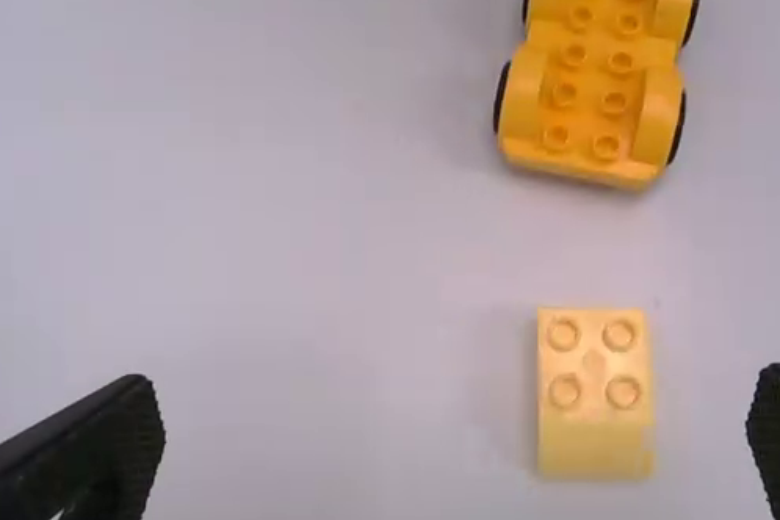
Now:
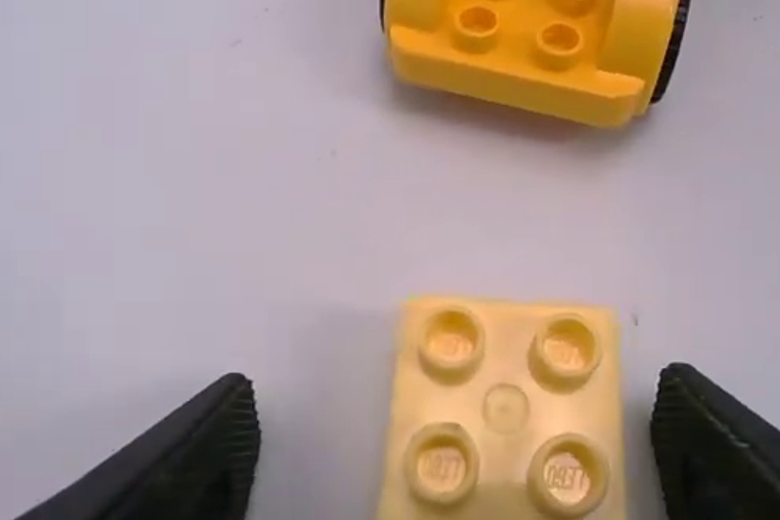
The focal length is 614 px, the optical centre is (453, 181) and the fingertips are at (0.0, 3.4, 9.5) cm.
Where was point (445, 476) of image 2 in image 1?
[568, 395]
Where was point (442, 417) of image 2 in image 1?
[563, 368]
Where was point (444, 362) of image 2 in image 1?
[561, 342]
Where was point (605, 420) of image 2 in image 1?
[640, 366]
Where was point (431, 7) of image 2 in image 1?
[529, 127]
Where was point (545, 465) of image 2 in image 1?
[613, 387]
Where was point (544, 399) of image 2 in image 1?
[611, 357]
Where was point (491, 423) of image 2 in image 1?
[587, 370]
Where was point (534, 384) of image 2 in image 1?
[606, 350]
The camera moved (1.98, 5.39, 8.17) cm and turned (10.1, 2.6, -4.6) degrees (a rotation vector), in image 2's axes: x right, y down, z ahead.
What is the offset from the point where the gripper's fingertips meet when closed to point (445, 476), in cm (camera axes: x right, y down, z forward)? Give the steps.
In image 1: (568, 395)
Lens distortion: small
Corrected for the turn = (568, 395) rotated by (-10.1, -2.6, 4.6) degrees = (524, 532)
Shift in x = 524 − 445 = 79 px
Pixels from centre = 524 − 453 = 71 px
Depth = (focal length × move right − pixels from centre × move ahead) / shift = (614 × 1.98 − 71 × 8.17) / 79 = (1215.72 − 580.07) / 79 = 635.65 / 79 = 8.0 cm
Right of the camera = (x − centre x) × depth / focal length = (445 − 453) × 8.0 / 614 = -0.1 cm
Down from the camera = (y − centre y) × depth / focal length = (476 − 181) × 8.0 / 614 = 3.8 cm
Offset = (right, down, depth) − fingertips = (-0.1, 3.8, 8.0) − (0.0, 3.4, 9.5) = (-0.1, 0.4, -1.5) cm
Between the fingers? yes
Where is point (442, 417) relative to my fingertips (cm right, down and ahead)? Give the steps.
In image 1: (563, 368)
Lens distortion: small
Corrected for the turn = (563, 368) rotated by (-10.1, -2.6, 4.6) degrees = (521, 500)
Shift in y = 500 − 417 = 83 px
Pixels from centre = 500 − 181 = 319 px
Depth = (focal length × move down − pixels from centre × move ahead) / shift = (614 × 5.39 − 319 × 8.17) / 83 = (3309.46 − 2606.23) / 83 = 703.23 / 83 = 8.5 cm
Right of the camera = (x − centre x) × depth / focal length = (442 − 453) × 8.5 / 614 = -0.2 cm
Down from the camera = (y − centre y) × depth / focal length = (417 − 181) × 8.5 / 614 = 3.3 cm
Offset = (right, down, depth) − fingertips = (-0.2, 3.3, 8.5) − (0.0, 3.4, 9.5) = (-0.2, -0.1, -1.0) cm
Between the fingers? yes
